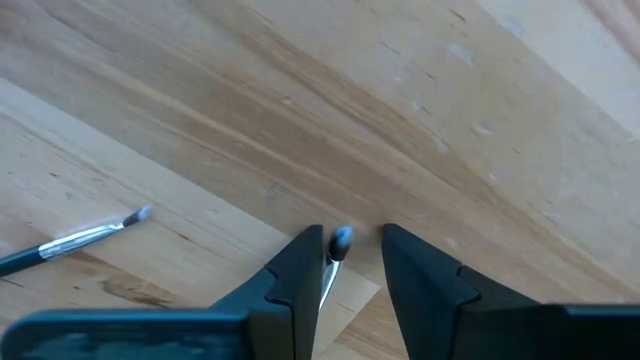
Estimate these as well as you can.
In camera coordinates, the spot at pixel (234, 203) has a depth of 10.5 centimetres.
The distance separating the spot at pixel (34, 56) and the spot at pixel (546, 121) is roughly 14.8 centimetres.
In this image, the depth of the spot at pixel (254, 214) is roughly 10.7 centimetres.
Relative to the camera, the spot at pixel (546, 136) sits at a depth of 9.8 centimetres.
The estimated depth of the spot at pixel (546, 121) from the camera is 9.6 centimetres.
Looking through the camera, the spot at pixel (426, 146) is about 9.9 centimetres away.
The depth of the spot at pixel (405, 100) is 9.4 centimetres.
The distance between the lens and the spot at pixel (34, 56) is 9.0 centimetres.
